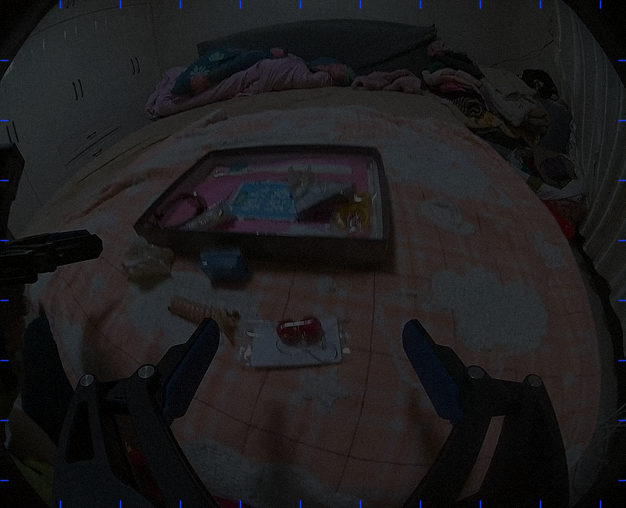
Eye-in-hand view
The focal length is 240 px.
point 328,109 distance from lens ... 68.9 centimeters
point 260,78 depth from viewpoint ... 118.2 centimeters
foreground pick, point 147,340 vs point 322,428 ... Point 322,428
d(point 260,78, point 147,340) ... 157.1 centimeters
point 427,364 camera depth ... 8.4 centimeters
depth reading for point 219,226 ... 28.3 centimeters
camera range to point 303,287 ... 22.1 centimeters
